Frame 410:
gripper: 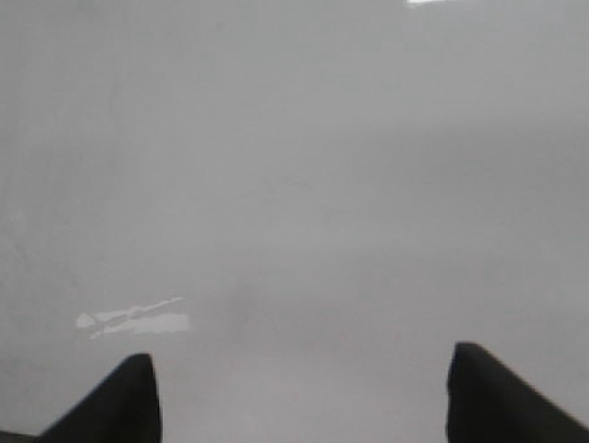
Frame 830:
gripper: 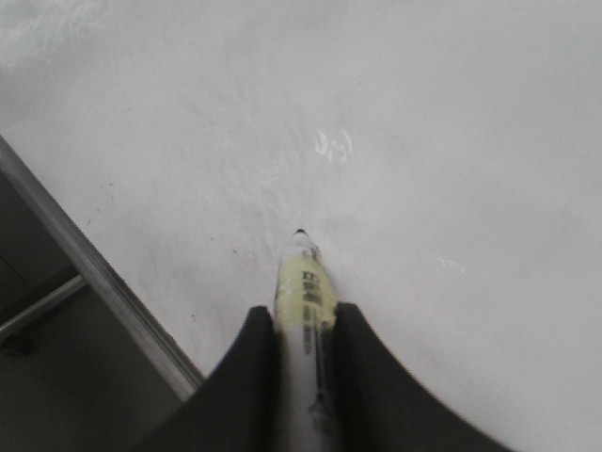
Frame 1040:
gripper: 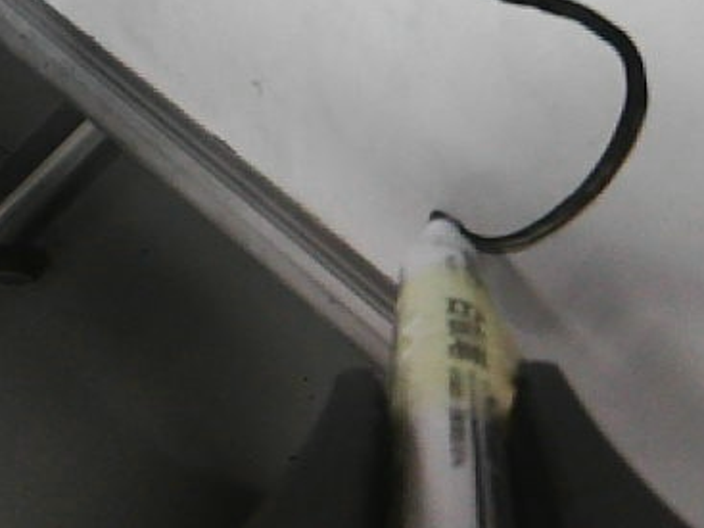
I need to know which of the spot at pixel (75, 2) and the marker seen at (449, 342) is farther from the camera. spot at pixel (75, 2)
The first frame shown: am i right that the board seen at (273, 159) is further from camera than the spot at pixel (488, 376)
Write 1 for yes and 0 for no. 1
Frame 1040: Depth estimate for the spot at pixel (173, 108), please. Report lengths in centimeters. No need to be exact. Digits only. 24
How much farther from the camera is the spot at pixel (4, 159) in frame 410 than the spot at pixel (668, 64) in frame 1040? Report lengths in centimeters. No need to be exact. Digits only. 19
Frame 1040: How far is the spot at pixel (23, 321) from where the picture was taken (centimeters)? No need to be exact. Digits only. 139
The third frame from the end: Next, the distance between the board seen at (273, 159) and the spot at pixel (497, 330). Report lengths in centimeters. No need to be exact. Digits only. 12
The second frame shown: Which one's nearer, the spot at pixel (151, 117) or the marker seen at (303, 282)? marker seen at (303, 282)
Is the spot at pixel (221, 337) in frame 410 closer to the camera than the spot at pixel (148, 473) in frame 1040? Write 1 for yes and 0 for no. 1
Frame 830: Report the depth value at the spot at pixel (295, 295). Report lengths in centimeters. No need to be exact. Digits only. 12
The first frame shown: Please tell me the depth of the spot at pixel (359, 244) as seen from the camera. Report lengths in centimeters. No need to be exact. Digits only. 27
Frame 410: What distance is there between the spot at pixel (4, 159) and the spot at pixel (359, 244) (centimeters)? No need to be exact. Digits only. 20
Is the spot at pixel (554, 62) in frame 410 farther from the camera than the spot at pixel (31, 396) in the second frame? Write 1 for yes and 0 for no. 0
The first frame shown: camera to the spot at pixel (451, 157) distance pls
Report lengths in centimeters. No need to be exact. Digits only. 26
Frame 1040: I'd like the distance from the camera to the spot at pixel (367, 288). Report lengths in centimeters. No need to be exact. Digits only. 22
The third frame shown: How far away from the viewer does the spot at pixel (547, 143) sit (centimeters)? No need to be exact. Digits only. 17
